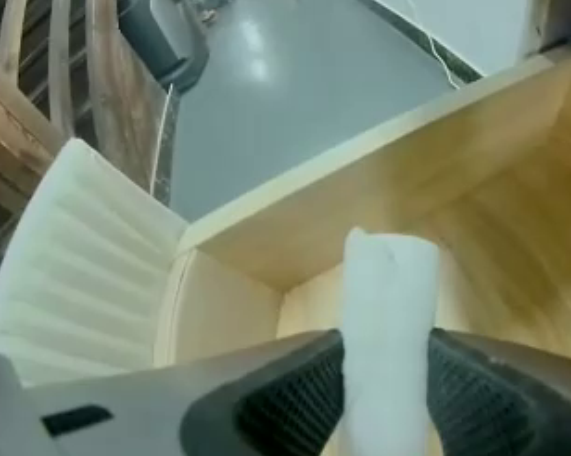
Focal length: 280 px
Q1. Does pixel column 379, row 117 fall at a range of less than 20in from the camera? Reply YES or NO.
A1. NO

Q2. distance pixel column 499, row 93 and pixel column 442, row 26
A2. 45.0in

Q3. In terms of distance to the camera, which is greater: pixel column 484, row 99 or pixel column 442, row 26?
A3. Pixel column 442, row 26

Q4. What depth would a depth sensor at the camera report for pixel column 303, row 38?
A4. 59.5in

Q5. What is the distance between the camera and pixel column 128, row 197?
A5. 5.4in

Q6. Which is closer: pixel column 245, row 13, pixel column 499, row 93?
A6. Pixel column 499, row 93

